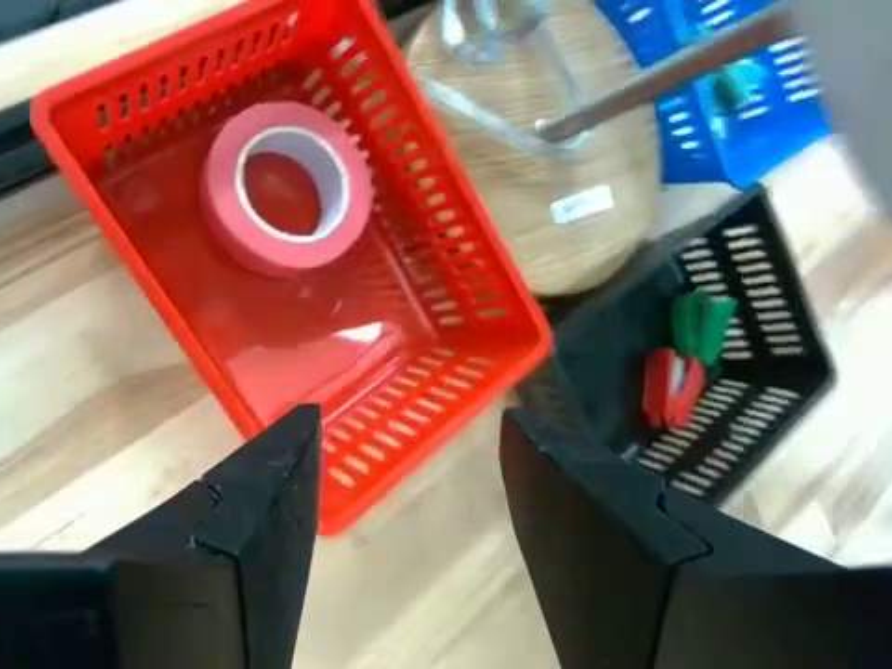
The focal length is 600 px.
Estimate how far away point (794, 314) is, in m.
0.31
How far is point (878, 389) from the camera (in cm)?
42.6
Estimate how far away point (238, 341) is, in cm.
23.9
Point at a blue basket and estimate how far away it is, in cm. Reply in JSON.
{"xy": [768, 136], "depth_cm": 31.7}
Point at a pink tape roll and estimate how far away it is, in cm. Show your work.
Location: (288, 129)
Edge pixels: (237, 117), (331, 259)
Size in the image = sqrt((331 - 237)^2 + (259 - 117)^2) = 170 px
Actual size ≈ 6.1 cm
Distance = focal length * actual size / size in the image = 600 * 6.1 / 170 = 21.5 cm
